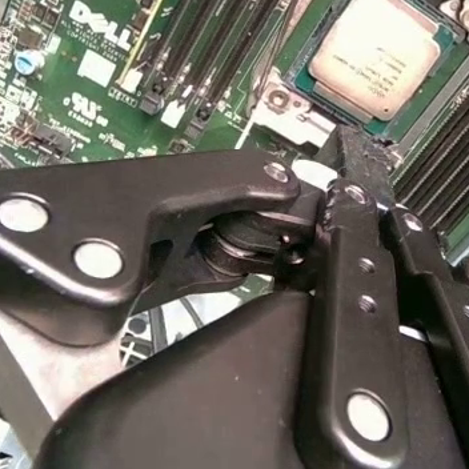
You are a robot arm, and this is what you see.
open gripper how much for the cpu? Tell me briefly.
Answer: The cpu has a width of 4.3 centimeters.
How far from the camera would you say the cpu is? Tell me briefly.
Answer: The distance between the lens and the cpu is 20.9 centimeters.
